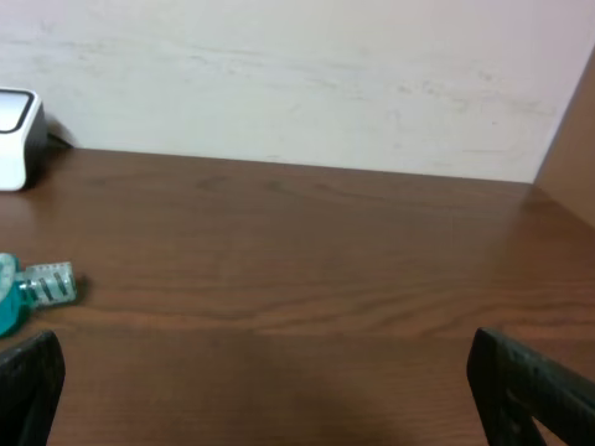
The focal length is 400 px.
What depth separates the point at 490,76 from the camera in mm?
584

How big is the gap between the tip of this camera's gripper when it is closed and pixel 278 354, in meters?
0.213

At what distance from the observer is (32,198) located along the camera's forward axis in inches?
16.52

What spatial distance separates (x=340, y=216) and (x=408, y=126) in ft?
0.679

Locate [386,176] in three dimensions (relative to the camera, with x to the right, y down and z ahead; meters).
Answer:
(0.131, -0.070, 0.619)

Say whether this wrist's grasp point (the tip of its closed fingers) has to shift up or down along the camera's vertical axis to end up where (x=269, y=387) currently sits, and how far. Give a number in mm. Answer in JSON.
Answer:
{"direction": "down", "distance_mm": 77}

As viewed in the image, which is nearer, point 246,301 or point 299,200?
point 246,301

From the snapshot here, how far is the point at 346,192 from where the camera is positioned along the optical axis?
1.799 ft

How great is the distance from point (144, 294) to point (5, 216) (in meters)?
0.194

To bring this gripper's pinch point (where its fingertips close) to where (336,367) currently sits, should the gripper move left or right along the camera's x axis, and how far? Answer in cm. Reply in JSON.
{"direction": "right", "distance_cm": 3.7}

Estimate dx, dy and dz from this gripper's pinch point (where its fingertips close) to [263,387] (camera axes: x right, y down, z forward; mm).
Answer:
(-14, 77, 177)

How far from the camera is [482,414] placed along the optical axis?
0.095 m

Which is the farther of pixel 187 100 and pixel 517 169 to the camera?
pixel 517 169

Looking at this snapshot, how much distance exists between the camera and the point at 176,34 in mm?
491

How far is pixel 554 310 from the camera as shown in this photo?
403 millimetres

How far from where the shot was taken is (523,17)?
55.0 centimetres

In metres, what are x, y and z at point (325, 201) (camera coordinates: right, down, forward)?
(0.034, -0.028, 0.518)

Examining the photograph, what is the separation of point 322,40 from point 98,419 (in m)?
0.484

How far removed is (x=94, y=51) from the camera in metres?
0.486

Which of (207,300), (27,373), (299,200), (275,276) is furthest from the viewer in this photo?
(299,200)

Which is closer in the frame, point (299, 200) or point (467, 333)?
point (467, 333)

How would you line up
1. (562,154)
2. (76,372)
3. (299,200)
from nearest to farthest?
1. (76,372)
2. (299,200)
3. (562,154)

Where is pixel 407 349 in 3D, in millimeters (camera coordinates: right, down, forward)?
(85, 100, 325)

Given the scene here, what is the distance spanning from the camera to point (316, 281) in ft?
1.237

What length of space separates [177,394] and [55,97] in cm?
44.9

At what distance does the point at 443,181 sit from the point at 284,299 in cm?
38.8

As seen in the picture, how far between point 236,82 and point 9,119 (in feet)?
0.907
